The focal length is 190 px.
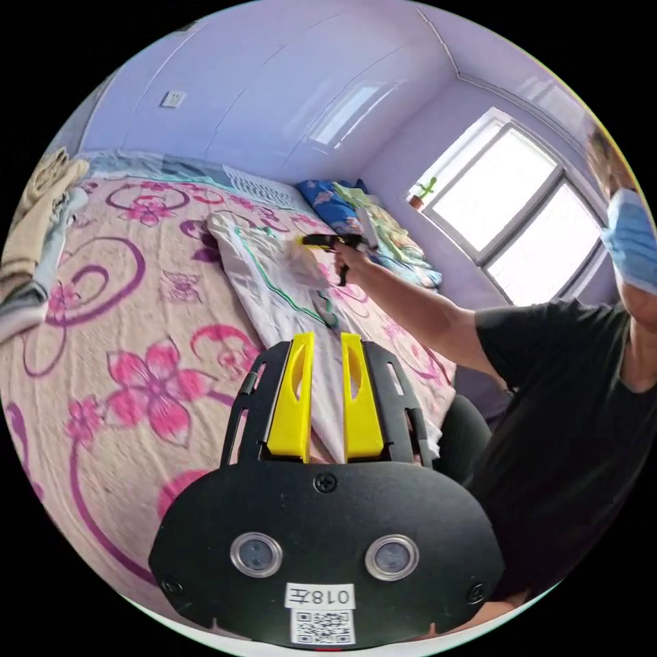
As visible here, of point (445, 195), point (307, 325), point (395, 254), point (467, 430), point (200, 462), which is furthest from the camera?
point (445, 195)

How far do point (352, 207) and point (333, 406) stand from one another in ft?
4.754

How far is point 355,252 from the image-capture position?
1.526ft

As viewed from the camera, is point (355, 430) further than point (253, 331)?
No

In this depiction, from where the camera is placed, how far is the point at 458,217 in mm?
1395

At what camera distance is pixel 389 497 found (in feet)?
0.137

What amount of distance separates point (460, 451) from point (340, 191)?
184.3cm

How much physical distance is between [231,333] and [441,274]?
167.8 cm

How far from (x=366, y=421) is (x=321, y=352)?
0.333 metres

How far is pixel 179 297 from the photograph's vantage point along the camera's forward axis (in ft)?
0.944

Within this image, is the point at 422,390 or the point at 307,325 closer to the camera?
the point at 307,325

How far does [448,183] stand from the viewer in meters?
1.344

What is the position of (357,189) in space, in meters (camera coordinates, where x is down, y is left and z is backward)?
(-1.345, -0.235, -1.465)

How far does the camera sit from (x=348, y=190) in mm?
1409

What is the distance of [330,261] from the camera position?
807 millimetres

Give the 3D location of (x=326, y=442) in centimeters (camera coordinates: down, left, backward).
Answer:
(16.9, 0.9, -27.6)

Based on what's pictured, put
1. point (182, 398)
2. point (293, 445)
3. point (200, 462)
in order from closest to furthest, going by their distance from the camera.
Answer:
point (293, 445) < point (200, 462) < point (182, 398)

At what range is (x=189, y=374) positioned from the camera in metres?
0.230

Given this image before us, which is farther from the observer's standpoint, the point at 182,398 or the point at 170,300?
the point at 170,300

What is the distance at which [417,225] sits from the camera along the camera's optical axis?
5.094 feet

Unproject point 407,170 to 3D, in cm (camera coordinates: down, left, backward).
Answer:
(-171.0, -78.6, -146.9)

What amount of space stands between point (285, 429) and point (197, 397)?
9.13 inches

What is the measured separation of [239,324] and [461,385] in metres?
2.050
